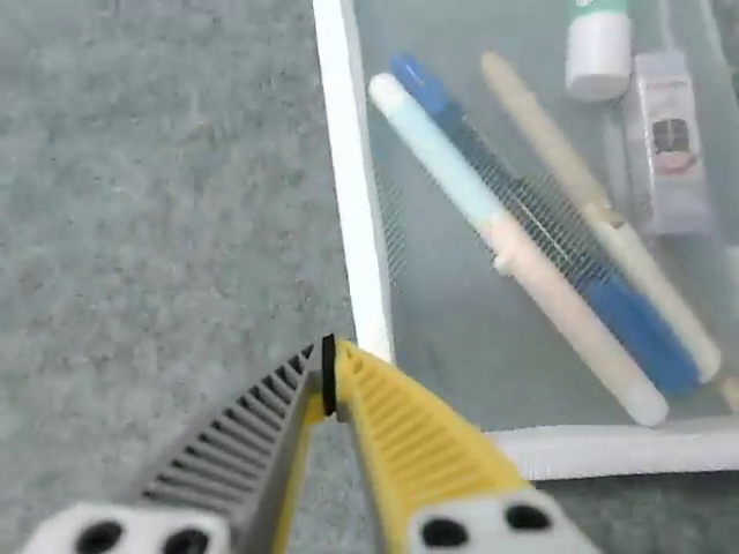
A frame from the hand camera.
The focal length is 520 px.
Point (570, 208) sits 181 mm from the camera.
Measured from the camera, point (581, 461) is 155 mm away.
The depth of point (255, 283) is 187 mm.
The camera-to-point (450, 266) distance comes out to 181 mm.
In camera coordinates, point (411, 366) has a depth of 178 mm.
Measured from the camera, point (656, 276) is 165 mm away.
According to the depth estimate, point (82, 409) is 185 mm from the camera.
